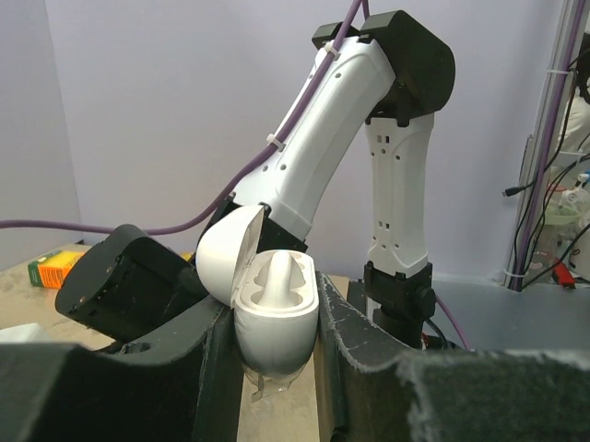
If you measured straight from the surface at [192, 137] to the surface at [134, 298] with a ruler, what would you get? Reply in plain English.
The distance from the surface at [192, 137] to the surface at [134, 298] is 63.8 centimetres.
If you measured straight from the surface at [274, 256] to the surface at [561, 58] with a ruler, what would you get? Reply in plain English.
The distance from the surface at [274, 256] to the surface at [561, 58] is 73.5 centimetres.
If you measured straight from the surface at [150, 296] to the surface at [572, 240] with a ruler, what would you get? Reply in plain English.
The distance from the surface at [150, 296] to the surface at [572, 240] is 84.8 centimetres.
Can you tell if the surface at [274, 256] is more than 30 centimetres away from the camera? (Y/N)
N
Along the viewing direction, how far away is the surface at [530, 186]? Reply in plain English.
The camera depth at the surface at [530, 186] is 67.2 centimetres.
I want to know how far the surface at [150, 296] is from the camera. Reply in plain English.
Along the camera's viewing axis, the surface at [150, 296] is 23.6 centimetres out.
